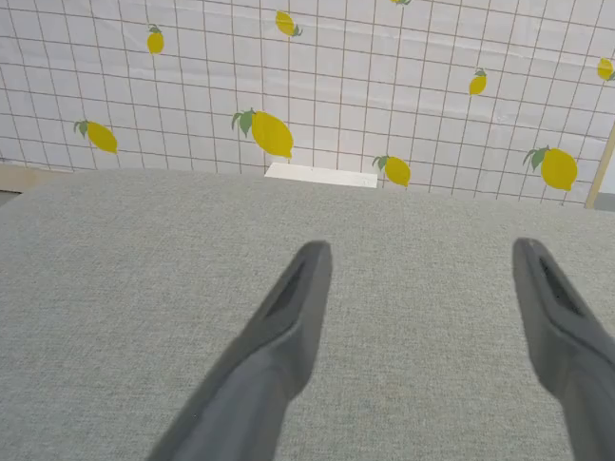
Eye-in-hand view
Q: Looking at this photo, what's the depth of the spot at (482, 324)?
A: approx. 28.2 cm
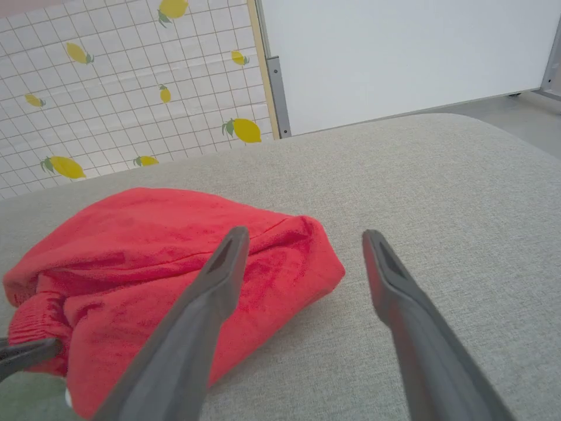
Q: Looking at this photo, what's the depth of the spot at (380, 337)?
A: approx. 17.6 cm
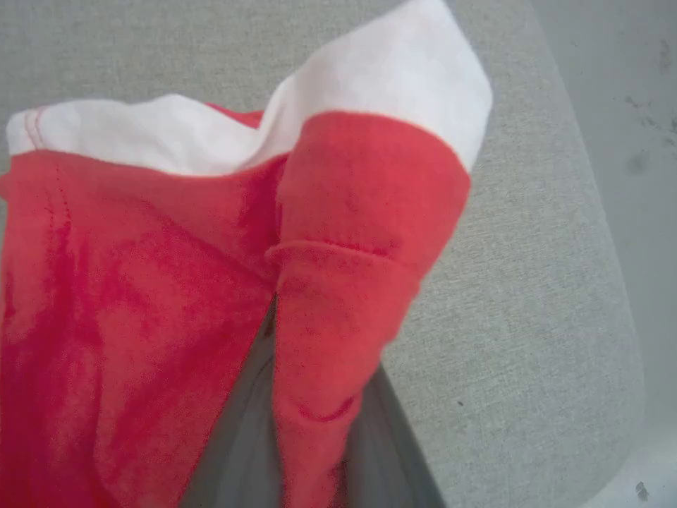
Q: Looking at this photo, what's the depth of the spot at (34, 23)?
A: approx. 14.1 cm
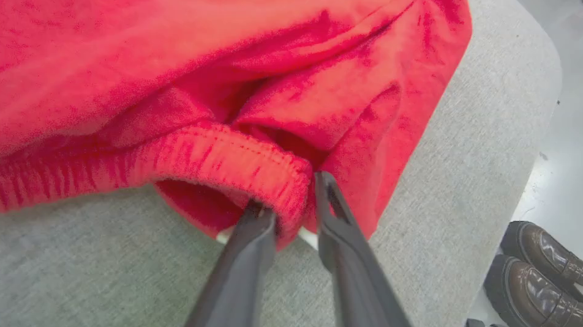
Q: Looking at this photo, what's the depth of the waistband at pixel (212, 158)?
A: approx. 10.2 cm
